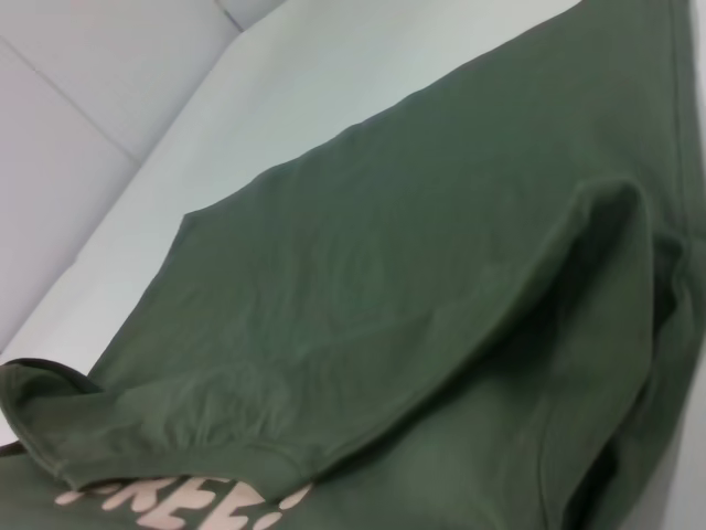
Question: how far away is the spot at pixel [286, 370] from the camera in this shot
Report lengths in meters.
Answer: 0.393m

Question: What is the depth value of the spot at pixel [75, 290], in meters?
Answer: 0.867m

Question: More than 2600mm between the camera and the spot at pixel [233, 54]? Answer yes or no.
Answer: No

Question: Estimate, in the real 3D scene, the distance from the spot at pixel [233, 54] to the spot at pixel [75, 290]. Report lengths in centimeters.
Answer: 56.7cm

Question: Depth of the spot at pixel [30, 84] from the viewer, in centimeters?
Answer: 102.0cm

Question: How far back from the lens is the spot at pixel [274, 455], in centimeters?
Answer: 34.5cm

